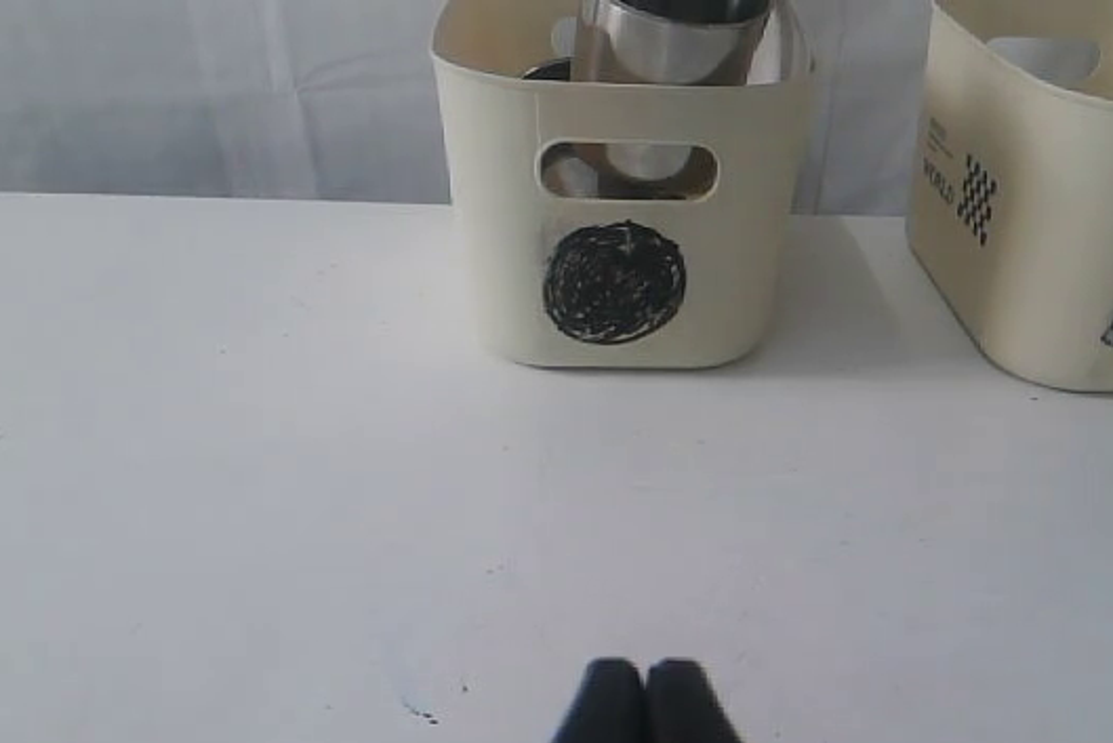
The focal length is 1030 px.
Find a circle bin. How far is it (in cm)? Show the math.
Position in the image: (588, 278)
Edge pixels: (451, 184), (794, 184)
Size in pixels = 794 - 451 = 343 px
Actual size ~ 15.5 cm
Distance = focal length * actual size / size in pixels = 1030 * 15.5 / 343 = 46.5 cm
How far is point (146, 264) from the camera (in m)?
0.603
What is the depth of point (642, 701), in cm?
10.4
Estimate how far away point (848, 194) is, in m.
0.780
